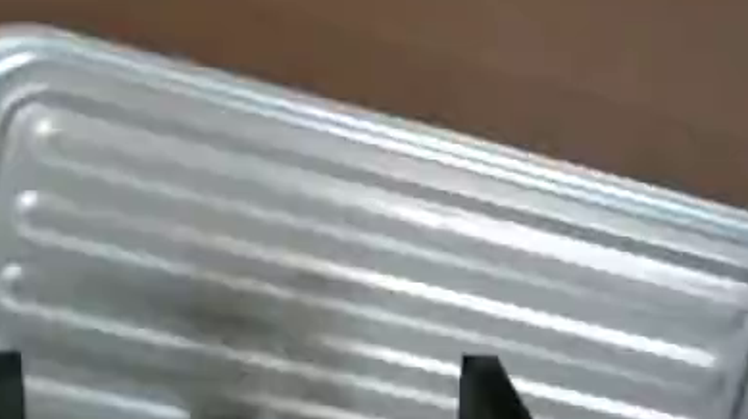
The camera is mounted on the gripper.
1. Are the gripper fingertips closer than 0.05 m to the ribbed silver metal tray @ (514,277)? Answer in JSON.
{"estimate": false}
